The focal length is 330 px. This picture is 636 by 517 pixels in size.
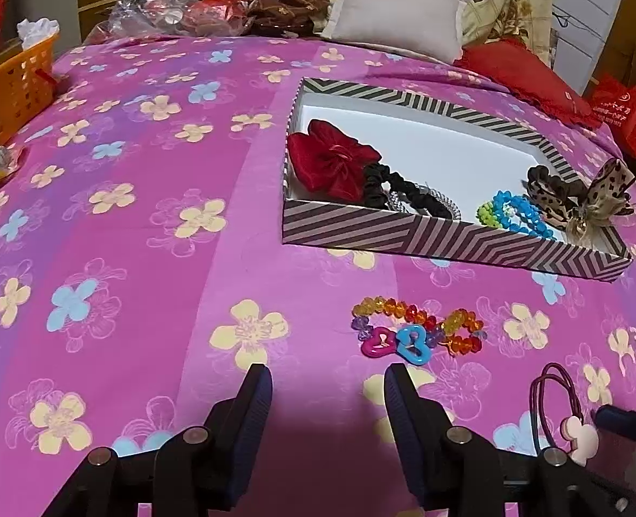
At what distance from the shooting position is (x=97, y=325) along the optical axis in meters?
0.159

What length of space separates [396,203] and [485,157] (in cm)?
18.6

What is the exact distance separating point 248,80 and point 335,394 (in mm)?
396

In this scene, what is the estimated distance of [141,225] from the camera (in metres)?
0.213

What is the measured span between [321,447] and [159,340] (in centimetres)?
10.0

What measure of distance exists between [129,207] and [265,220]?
11.0 centimetres

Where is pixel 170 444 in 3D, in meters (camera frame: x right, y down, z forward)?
(-0.038, 0.046, 0.069)

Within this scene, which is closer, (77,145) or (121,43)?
(77,145)

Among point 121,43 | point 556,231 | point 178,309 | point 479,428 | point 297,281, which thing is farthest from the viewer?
point 121,43

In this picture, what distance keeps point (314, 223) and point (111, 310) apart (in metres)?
0.133

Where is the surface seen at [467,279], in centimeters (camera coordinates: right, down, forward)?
(10.3, 1.3, 21.3)

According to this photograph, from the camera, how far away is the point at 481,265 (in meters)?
0.224

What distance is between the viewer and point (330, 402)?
150 millimetres

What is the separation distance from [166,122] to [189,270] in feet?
0.700

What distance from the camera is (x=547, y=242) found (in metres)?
0.199

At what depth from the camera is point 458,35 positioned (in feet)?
2.541

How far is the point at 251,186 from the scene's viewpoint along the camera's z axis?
249 mm

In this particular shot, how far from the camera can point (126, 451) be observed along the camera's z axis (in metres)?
0.118

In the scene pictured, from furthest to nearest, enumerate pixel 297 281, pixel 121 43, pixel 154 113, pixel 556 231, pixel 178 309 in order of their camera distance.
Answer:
pixel 121 43 > pixel 154 113 > pixel 556 231 > pixel 297 281 > pixel 178 309

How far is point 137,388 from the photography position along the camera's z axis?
14.1cm

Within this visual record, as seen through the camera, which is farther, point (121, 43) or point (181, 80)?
point (121, 43)

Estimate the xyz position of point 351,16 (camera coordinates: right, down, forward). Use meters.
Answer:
(0.085, -0.685, 0.749)

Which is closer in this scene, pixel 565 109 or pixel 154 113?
pixel 154 113
